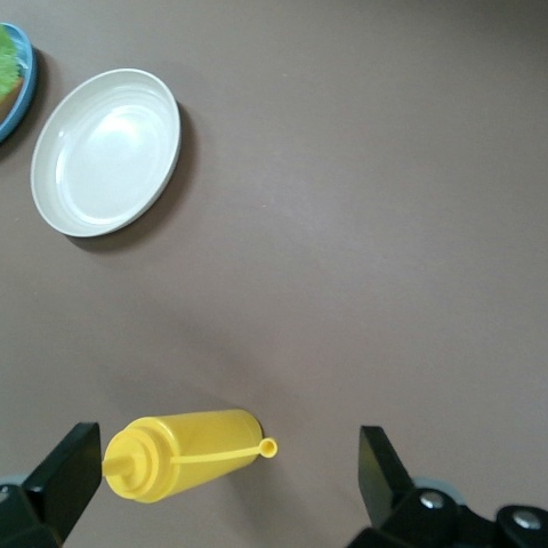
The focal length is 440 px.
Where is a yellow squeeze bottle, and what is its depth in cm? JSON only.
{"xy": [167, 456], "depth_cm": 24.9}
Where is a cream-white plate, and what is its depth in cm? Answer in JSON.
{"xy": [106, 151], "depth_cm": 50.5}
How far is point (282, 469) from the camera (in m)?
0.36
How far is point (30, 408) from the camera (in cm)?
46.8
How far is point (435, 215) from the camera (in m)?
0.36
